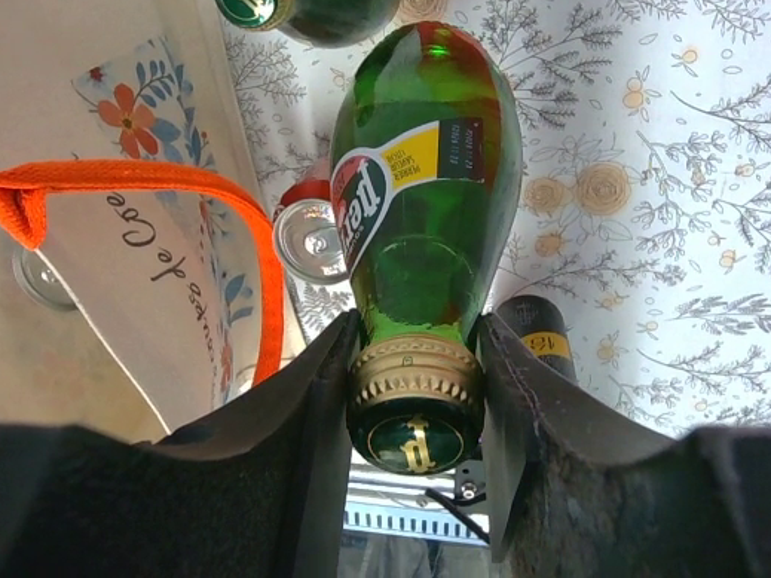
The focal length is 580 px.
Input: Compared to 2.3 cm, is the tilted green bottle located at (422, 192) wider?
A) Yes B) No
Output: A) Yes
